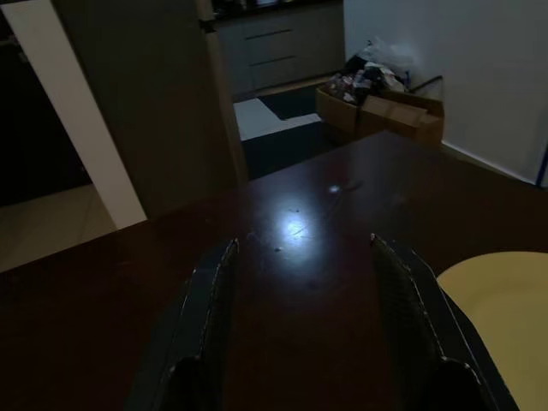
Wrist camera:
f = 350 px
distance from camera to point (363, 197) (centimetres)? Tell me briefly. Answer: Roughly 47.2 cm from the viewpoint.
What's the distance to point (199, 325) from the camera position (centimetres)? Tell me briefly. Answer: About 7.1 cm.
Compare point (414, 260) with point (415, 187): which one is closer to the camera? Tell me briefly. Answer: Point (414, 260) is closer to the camera.
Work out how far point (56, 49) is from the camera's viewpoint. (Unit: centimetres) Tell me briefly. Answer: Depth: 100.9 cm.
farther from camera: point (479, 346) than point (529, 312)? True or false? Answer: False
